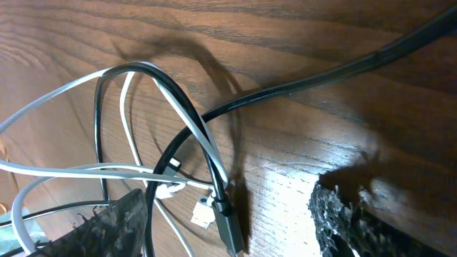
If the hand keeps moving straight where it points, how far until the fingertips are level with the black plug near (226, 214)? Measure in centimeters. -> 1.7 cm
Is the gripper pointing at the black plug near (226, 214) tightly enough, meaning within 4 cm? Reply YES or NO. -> YES
